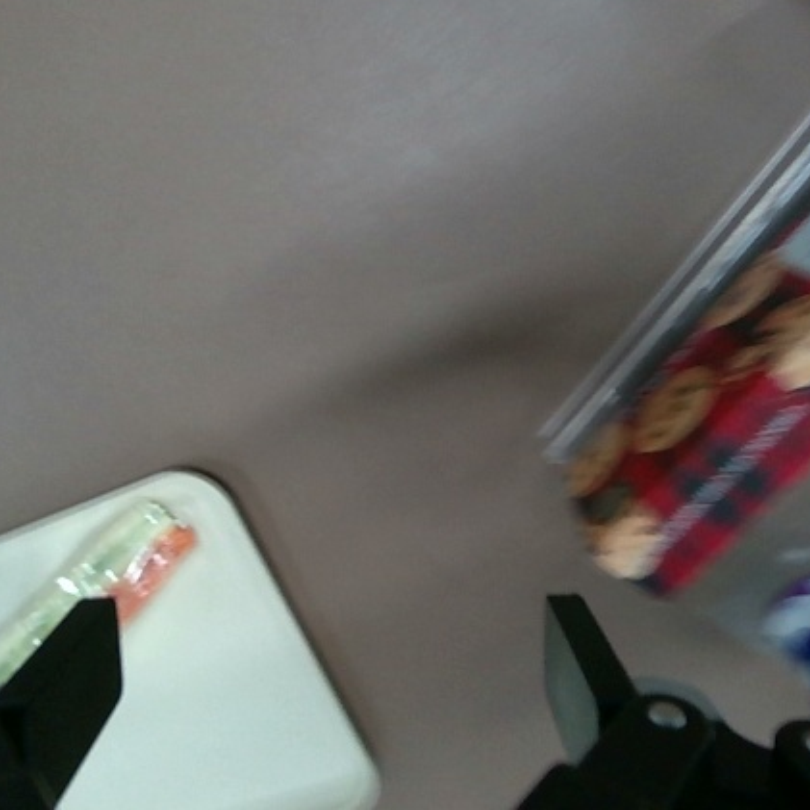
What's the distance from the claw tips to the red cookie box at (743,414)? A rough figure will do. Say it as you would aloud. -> Twenty centimetres.
